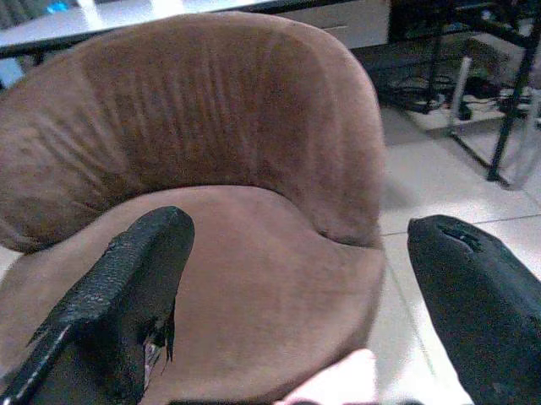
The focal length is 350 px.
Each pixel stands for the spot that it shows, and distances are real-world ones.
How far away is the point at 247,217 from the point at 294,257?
0.514 feet

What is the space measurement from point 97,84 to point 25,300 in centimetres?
46.4

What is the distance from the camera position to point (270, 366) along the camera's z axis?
48.5 centimetres

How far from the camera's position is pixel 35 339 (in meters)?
0.055

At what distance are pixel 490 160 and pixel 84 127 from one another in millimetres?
1325

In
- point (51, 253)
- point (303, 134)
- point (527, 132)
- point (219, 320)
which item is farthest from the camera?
point (527, 132)

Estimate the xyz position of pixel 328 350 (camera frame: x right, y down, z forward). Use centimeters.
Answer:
(8.1, 21.8, 50.7)

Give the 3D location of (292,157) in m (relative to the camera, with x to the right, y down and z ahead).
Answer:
(0.036, -0.088, 0.667)

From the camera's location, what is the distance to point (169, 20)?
76.5cm

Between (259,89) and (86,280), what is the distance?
0.680m

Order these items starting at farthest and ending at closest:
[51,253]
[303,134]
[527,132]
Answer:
[527,132] > [51,253] > [303,134]

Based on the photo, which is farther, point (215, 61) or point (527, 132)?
point (527, 132)

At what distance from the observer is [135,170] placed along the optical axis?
822 mm

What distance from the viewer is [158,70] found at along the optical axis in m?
0.751

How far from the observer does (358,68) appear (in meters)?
0.593

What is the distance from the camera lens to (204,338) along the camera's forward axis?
0.509m

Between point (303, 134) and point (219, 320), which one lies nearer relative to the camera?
point (219, 320)

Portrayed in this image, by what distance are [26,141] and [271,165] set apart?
0.504 metres

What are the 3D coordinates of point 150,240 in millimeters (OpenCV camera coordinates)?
(-27, 8, 75)

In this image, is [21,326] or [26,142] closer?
[21,326]

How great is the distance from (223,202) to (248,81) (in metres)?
0.267

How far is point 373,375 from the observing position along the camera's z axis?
49.9 centimetres

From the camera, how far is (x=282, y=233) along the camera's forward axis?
2.201 ft
